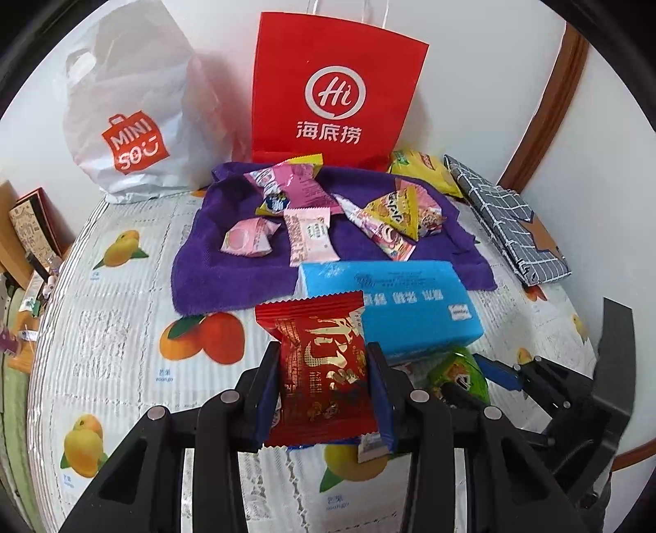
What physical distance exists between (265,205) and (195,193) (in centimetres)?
13.4

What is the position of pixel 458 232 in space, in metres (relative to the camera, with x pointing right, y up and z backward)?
(0.190, 0.074, -0.314)

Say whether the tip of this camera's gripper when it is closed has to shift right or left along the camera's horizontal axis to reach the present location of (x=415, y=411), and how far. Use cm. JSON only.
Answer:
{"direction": "right", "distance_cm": 3.0}

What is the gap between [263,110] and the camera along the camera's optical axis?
0.280 metres

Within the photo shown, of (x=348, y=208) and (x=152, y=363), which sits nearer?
(x=152, y=363)

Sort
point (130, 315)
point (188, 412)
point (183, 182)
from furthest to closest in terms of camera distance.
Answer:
point (183, 182)
point (130, 315)
point (188, 412)

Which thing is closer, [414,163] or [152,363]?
[152,363]

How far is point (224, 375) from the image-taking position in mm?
189

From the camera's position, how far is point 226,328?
0.215 metres

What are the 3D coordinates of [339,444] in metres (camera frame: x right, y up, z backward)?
(0.012, -0.124, -0.168)

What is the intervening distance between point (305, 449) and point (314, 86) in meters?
0.404

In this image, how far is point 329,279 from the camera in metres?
0.191

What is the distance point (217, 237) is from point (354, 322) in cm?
18.4

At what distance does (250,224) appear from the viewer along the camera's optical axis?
0.254 m

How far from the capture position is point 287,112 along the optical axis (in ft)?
0.946

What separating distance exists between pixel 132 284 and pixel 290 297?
18.1 cm

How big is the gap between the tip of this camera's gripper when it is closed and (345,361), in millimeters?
32

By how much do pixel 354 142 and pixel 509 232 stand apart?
309 mm

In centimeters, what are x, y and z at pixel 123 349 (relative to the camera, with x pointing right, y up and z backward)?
(-19.0, -6.1, -17.8)

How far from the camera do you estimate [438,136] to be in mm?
450

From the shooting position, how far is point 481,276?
285 millimetres

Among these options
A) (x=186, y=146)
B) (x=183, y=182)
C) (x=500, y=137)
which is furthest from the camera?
(x=500, y=137)

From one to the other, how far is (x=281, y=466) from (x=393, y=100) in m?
0.444

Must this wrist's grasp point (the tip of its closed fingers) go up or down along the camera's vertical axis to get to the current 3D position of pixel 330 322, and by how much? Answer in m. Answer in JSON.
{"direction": "up", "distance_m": 0.018}

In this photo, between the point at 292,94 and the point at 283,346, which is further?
the point at 292,94

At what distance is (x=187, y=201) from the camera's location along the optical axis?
31.0cm

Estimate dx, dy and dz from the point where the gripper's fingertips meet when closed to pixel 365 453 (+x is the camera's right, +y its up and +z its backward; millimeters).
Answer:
(32, -93, -29)
